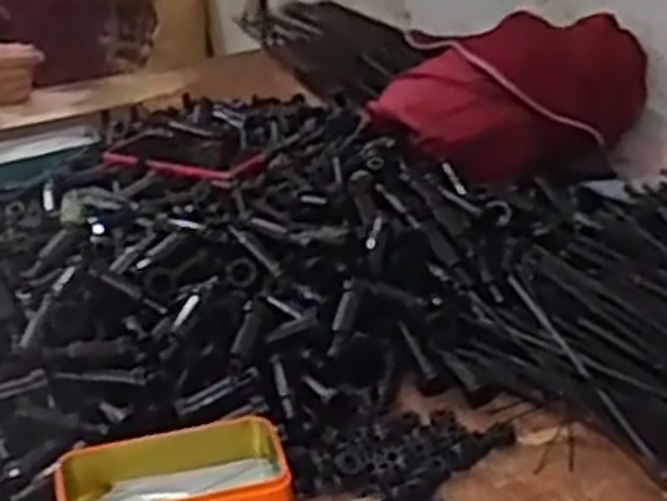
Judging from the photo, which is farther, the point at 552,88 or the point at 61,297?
the point at 552,88

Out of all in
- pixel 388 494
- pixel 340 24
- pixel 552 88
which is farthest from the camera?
pixel 340 24

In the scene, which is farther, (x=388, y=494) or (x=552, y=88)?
(x=552, y=88)

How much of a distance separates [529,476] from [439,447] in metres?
0.06

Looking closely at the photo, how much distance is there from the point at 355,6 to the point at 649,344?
0.88m

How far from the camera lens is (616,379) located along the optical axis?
743mm

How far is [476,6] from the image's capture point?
1264 mm

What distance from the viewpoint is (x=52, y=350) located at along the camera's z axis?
29.98 inches

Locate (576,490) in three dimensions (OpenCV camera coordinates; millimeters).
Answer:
(157, 156, 699)

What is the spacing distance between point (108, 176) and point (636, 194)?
0.48 meters

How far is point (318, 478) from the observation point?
0.69 meters

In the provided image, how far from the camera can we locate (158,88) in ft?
4.39

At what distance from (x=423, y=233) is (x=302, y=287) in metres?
0.12

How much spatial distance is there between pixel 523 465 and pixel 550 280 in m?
0.16

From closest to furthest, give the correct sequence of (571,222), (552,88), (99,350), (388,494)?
(388,494)
(99,350)
(571,222)
(552,88)

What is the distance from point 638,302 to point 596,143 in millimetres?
224

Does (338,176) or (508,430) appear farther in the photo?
(338,176)

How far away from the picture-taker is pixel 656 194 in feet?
2.77

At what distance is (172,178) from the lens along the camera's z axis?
1025 millimetres

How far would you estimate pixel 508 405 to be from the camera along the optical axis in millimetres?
770

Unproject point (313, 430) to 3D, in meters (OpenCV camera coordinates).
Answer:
(-0.014, 0.124, 0.737)

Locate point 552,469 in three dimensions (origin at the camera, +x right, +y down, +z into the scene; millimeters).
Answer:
(145, 146, 716)

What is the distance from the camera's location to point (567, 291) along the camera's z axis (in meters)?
0.81
